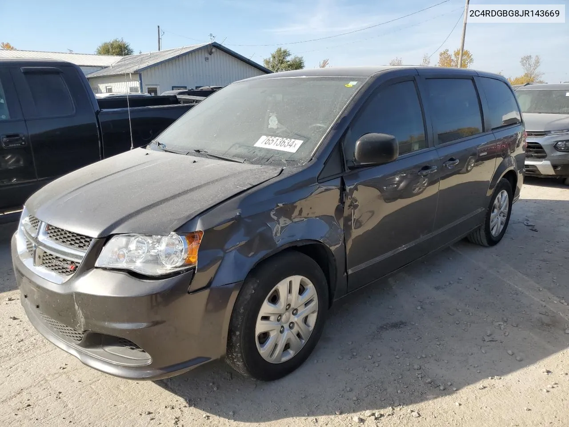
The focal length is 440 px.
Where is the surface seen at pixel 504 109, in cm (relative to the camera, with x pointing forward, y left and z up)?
(487, -243, 114)

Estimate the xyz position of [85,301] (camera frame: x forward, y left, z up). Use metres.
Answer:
(2.21, 1.00, -0.44)

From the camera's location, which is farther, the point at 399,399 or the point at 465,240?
the point at 465,240

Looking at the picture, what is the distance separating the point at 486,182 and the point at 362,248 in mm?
2104

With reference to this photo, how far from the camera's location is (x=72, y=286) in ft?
7.39

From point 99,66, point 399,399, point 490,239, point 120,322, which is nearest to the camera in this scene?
point 120,322

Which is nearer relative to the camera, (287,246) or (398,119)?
(287,246)

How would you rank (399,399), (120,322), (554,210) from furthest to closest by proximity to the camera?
(554,210) → (399,399) → (120,322)

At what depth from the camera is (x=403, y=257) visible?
140 inches

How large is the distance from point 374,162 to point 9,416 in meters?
2.58

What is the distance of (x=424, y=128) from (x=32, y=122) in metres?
4.06

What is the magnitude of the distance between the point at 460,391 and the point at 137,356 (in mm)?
1897

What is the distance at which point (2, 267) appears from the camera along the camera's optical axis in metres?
4.37

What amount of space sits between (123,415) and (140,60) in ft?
87.4

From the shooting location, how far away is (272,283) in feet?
8.11

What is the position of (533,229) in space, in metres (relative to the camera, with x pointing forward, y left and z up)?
(5.72, -3.22, -0.20)

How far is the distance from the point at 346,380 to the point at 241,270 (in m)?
1.07

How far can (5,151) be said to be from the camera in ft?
15.2

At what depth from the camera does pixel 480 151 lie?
14.0 ft

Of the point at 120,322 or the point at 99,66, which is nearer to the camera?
the point at 120,322

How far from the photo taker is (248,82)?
3.88 metres

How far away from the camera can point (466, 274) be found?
4.37 meters

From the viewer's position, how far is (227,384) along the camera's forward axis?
2.74 m
